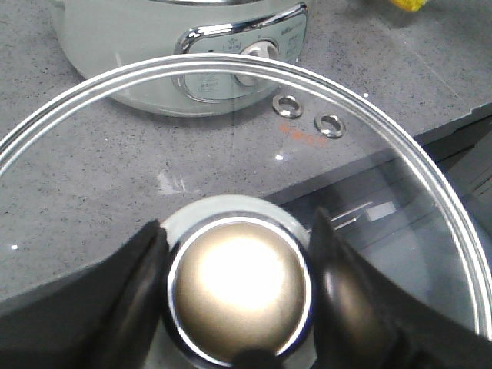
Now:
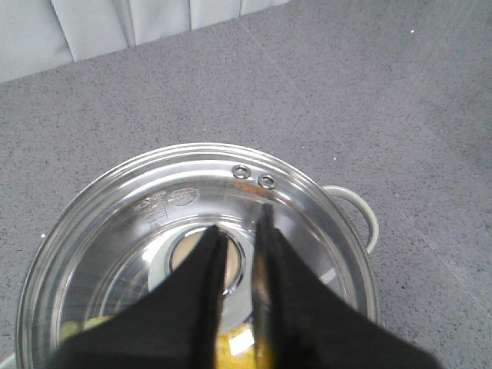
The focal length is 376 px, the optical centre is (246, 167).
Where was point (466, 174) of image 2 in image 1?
out of view
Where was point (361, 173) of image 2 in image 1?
out of view
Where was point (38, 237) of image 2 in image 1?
out of view
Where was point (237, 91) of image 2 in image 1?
out of view
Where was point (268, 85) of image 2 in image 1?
out of view
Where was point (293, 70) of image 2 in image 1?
out of view
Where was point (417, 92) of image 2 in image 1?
out of view
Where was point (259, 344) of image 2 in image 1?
on the gripper
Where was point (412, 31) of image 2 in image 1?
out of view
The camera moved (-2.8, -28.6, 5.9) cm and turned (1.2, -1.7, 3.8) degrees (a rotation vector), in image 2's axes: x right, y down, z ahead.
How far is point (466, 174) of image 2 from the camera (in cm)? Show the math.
In image 1: out of view, so can't triangulate
Estimated depth ~ 50.4 cm
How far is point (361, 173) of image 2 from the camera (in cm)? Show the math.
In image 1: out of view, so can't triangulate
Estimated depth ~ 49.4 cm
